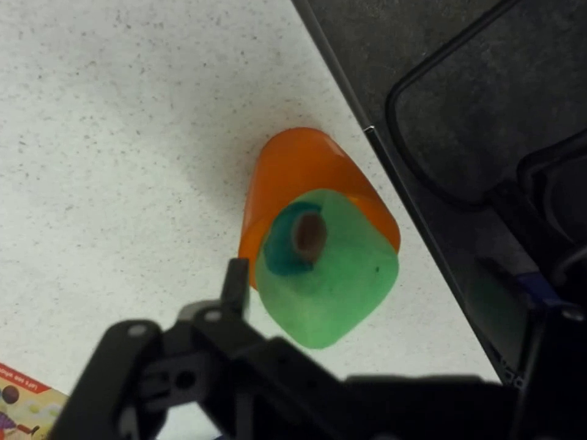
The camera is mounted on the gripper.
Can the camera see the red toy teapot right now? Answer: No
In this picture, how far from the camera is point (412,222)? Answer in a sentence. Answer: The depth of point (412,222) is 32.0 cm.
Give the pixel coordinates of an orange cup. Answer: (299,161)
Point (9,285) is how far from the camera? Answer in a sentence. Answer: From the look of it, point (9,285) is 31.2 cm from the camera.
